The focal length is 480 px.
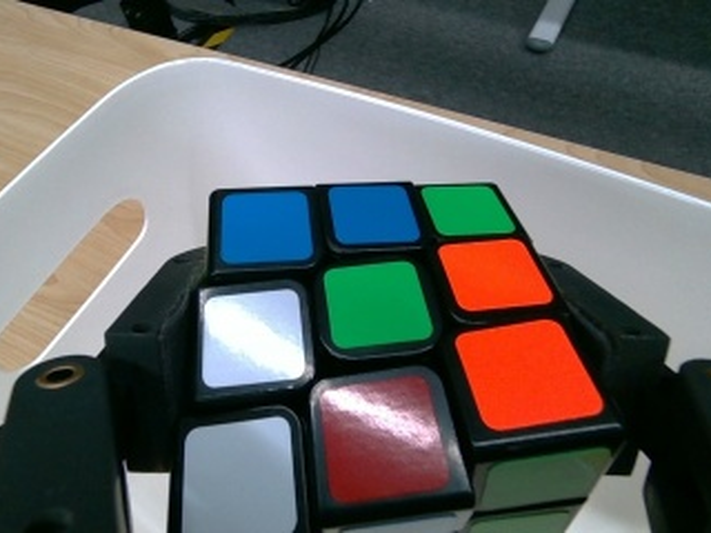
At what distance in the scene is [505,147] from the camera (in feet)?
0.497

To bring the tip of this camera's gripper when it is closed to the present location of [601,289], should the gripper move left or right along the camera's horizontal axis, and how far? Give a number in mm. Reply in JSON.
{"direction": "right", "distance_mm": 42}

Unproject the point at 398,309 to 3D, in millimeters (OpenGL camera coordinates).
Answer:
(7, -7, -80)

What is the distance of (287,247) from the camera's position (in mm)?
87

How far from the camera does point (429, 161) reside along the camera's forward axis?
0.557 feet

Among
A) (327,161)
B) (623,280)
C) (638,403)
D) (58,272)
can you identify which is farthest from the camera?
(58,272)

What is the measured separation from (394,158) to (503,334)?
0.370 ft

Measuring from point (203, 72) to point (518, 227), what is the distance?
0.462ft

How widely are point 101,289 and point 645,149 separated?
1271 millimetres

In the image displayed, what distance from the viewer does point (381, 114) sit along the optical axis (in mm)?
164

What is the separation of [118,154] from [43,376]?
0.454 feet

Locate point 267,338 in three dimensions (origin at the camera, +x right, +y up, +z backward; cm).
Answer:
(-1.4, -1.1, -7.5)

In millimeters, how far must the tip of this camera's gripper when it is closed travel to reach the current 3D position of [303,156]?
102

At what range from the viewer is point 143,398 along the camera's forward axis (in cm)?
7.0

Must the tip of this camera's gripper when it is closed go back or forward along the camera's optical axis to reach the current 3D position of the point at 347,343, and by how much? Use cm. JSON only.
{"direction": "back", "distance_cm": 3.7}

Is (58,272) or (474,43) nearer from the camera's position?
(58,272)

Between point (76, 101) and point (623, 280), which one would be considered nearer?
point (623, 280)

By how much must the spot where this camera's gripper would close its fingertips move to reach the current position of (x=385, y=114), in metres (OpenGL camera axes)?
(0.009, 0.058, -0.050)

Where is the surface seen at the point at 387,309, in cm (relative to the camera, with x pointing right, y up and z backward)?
(0.5, -0.7, -8.0)

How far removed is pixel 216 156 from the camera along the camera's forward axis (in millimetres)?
214

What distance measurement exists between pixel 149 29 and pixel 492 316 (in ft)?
5.006

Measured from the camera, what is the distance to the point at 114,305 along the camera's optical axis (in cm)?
21.0

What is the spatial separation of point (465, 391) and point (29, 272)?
0.540 feet

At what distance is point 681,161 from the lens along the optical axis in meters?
1.143

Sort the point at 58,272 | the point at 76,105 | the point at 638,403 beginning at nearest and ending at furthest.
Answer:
the point at 638,403
the point at 58,272
the point at 76,105

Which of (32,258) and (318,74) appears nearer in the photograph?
(32,258)

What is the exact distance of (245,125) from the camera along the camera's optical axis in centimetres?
19.6
